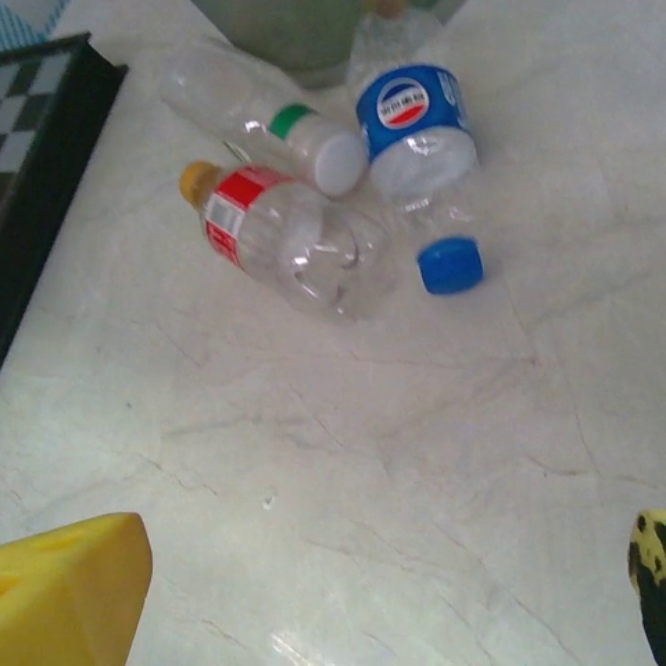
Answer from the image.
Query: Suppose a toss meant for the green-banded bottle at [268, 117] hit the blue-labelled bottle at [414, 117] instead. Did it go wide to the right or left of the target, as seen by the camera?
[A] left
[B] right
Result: [B] right
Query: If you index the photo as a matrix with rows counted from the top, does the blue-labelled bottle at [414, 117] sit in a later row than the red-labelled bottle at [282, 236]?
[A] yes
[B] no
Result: [B] no
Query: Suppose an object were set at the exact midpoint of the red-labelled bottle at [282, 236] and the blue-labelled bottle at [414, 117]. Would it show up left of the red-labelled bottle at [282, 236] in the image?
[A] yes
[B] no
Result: [B] no
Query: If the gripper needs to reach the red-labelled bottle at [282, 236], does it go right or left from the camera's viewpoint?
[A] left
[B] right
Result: [A] left
